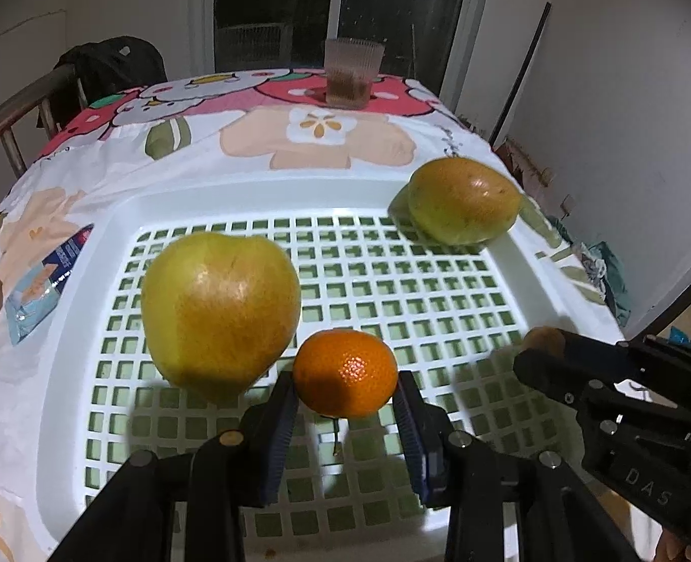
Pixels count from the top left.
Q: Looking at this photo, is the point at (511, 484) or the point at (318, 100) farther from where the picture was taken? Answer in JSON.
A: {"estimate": "point at (318, 100)"}
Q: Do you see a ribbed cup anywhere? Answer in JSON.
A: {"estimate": true}
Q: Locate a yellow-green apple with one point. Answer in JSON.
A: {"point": [220, 313]}
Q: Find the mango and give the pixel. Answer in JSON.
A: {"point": [463, 202]}
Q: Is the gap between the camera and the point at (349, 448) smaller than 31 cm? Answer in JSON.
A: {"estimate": true}
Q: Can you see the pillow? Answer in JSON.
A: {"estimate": false}
